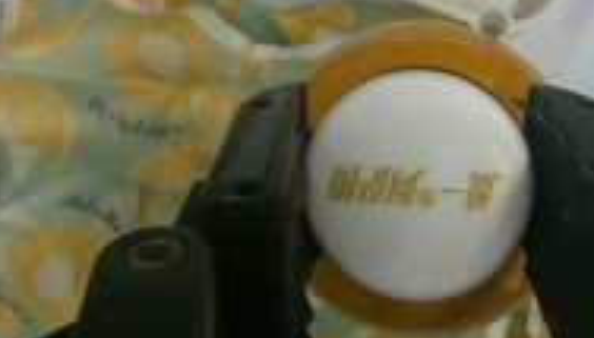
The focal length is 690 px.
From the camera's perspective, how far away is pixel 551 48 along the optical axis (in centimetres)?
31.7

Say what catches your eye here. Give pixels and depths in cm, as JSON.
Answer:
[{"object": "lemon-print cloth", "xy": [64, 169], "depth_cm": 28.1}, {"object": "small orange-collared bottle", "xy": [412, 184], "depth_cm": 9.4}]

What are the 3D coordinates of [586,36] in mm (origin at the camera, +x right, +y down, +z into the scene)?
(138, -63, 313)

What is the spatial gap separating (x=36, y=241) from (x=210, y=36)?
109 mm

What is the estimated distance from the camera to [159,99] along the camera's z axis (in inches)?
10.76

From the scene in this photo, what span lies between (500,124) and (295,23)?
0.612ft

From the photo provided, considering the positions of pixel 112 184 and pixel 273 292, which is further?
pixel 112 184

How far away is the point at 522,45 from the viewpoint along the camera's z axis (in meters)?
0.32

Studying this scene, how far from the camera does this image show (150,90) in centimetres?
27.2

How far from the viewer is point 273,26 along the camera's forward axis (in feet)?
0.88

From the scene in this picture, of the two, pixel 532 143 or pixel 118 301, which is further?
pixel 532 143

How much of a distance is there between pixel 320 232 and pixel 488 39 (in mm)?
44

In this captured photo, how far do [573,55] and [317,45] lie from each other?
0.436 feet

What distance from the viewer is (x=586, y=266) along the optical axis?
78 mm

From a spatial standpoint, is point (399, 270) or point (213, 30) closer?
point (399, 270)

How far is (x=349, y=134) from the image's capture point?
0.313 ft

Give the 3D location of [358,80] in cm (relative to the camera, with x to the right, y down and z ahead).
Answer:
(1.0, -1.4, 11.0)

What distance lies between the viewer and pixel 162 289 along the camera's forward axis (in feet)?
0.23
